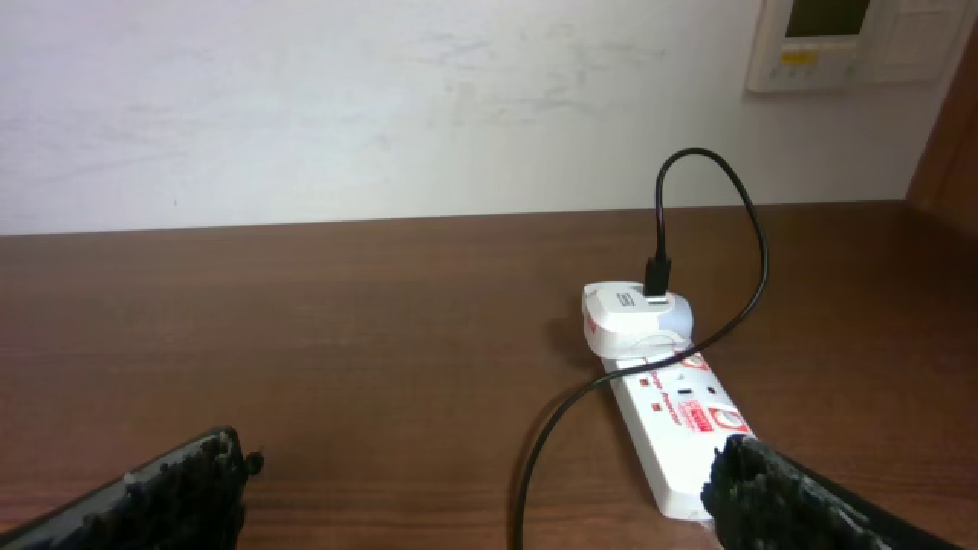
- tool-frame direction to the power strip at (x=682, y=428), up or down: down
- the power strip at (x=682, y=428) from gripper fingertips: 22.9 cm
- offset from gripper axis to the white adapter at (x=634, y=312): right 9.9 cm, down 9.0 cm
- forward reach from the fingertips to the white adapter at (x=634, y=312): 21.9 cm
